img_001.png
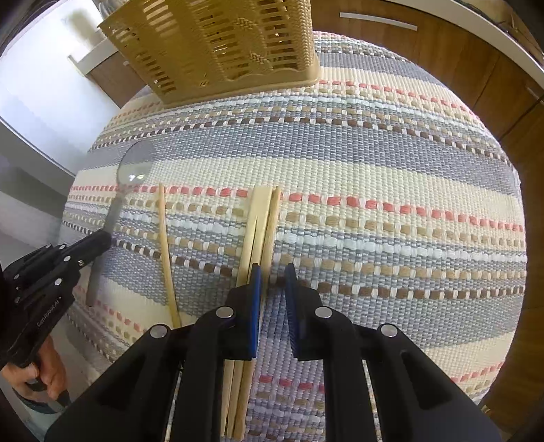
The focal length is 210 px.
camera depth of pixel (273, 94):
17.8 centimetres
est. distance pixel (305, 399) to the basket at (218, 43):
27.4 centimetres
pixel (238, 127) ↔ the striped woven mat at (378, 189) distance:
12.5 centimetres
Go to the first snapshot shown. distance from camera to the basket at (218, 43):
12.8 centimetres
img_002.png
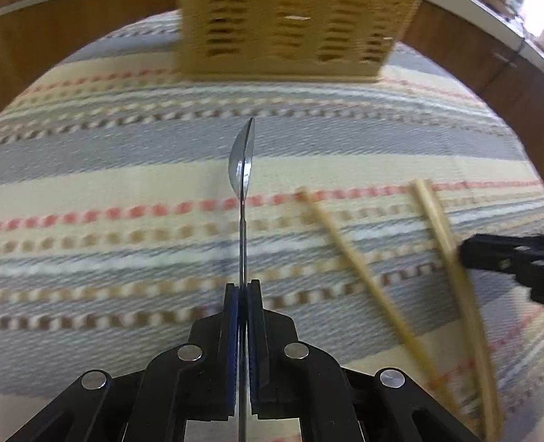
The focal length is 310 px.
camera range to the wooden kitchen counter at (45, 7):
23.8 centimetres
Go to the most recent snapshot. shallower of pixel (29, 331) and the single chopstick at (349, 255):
pixel (29, 331)
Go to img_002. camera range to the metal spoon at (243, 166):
16.1 centimetres
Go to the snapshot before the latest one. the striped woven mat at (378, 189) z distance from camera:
13.3 centimetres
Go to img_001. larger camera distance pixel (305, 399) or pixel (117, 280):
pixel (117, 280)
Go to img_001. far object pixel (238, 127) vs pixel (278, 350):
pixel (238, 127)
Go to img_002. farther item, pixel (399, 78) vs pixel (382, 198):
pixel (399, 78)
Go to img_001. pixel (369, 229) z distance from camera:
12.7 centimetres
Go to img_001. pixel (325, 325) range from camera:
7.2 centimetres
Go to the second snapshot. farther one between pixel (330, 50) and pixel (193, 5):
pixel (330, 50)
